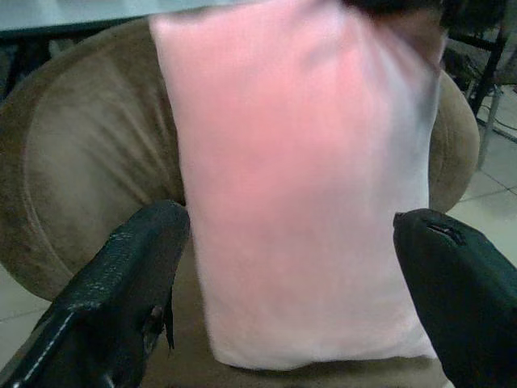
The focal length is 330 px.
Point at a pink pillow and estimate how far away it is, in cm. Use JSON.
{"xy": [304, 104], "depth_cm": 27.7}
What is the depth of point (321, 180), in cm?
28.9
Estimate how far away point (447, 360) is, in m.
0.074
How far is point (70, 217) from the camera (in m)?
0.510
